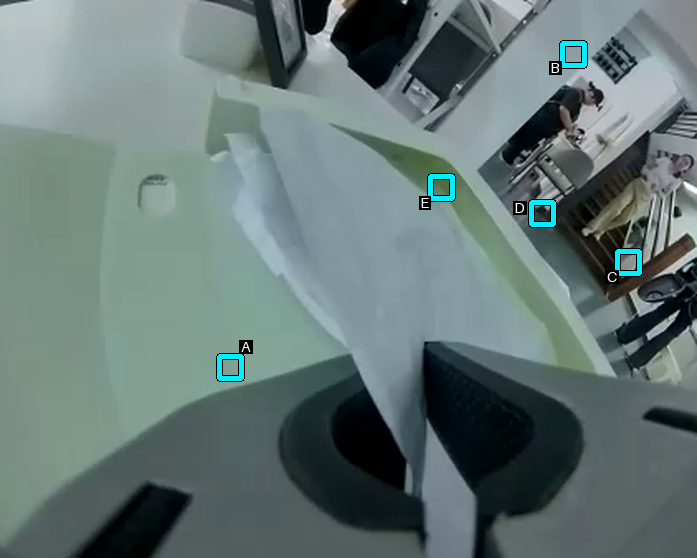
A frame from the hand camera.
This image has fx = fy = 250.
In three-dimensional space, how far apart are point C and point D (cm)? 146.2
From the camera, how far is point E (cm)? 19.6
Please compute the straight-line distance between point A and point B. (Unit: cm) 102.0
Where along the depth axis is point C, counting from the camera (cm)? 189.2
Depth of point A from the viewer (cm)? 11.4
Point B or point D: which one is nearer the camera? point B
